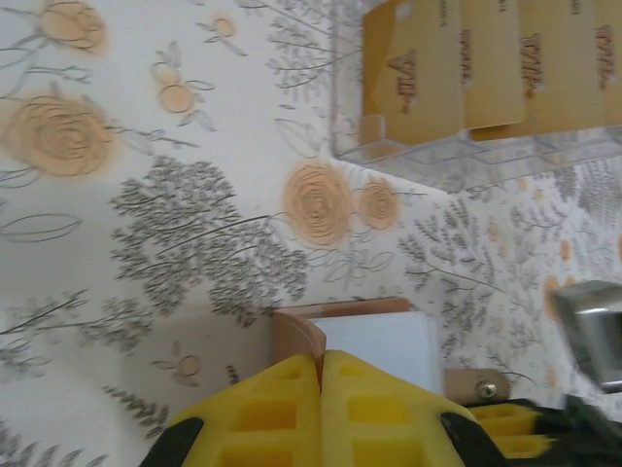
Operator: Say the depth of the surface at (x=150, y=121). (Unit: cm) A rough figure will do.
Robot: About 14 cm.
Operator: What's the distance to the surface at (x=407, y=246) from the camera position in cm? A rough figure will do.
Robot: 22 cm or so.
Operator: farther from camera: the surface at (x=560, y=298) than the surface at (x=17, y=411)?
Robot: Yes
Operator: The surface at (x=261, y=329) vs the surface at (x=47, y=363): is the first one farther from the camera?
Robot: Yes
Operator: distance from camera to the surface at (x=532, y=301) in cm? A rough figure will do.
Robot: Maybe 30 cm.
